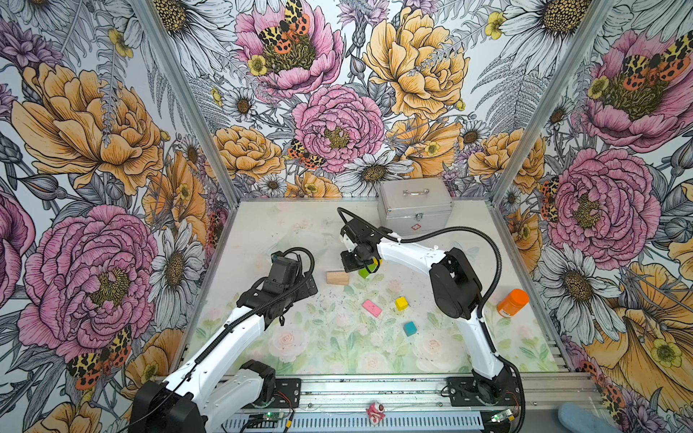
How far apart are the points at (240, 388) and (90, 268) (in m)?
0.41
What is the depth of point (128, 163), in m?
0.68
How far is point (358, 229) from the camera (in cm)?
79.6
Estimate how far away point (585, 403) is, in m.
0.75
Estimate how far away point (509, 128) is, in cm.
101.8
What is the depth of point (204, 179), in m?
1.03
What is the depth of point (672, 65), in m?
0.58
